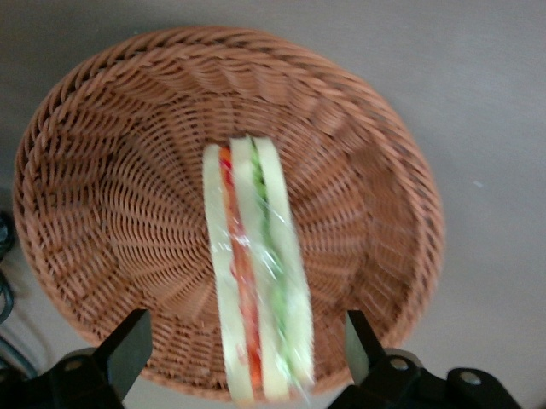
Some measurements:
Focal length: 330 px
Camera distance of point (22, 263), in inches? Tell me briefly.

Around 12.4 inches.

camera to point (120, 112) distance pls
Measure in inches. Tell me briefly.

Around 8.7 inches.

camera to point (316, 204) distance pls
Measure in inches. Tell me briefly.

Somewhere near 9.7 inches.

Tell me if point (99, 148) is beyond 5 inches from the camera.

yep

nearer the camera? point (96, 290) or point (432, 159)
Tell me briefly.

Point (432, 159) is closest.

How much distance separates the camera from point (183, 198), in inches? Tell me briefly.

Maybe 9.9 inches.

